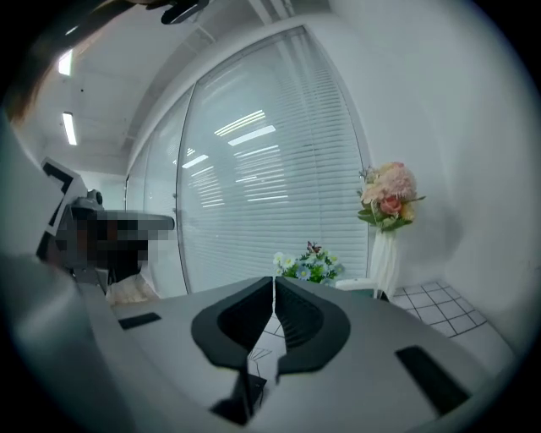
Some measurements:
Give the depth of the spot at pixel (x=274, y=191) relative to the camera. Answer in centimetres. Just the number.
49.9

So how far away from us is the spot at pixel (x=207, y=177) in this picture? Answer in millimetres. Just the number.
660

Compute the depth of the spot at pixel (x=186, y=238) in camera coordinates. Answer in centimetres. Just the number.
76.9

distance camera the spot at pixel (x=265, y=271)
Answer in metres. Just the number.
0.523

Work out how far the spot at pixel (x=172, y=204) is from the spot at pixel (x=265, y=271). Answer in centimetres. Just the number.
83.6

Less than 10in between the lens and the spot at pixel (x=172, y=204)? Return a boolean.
False

